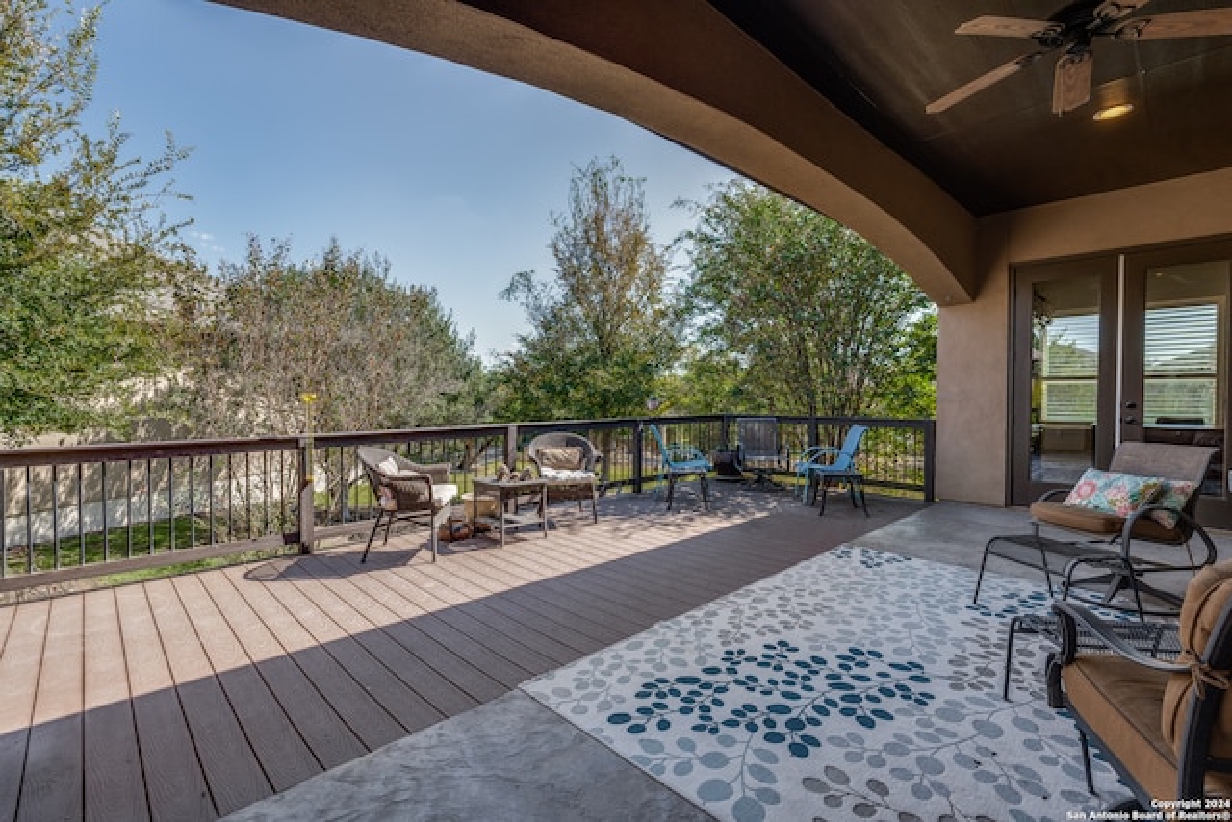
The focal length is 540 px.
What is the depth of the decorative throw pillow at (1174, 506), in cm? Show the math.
Endpoints: (1190, 480), (1162, 526)
Real span ~ 32.2 cm
Span in pixels = sqrt((1190 - 1162)**2 + (526 - 480)**2) = 54 px
Depth = focal length * real span / span in pixels = 540 * 32.2 / 54 = 322.0 cm
